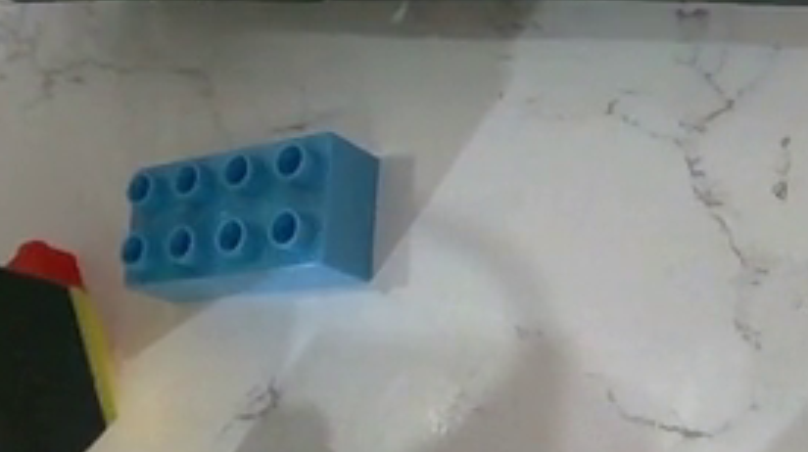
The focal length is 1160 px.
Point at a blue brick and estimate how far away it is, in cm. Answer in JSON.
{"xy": [277, 215], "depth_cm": 26.1}
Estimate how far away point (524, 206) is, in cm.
25.3
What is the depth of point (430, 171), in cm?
27.0
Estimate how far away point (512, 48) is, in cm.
26.4
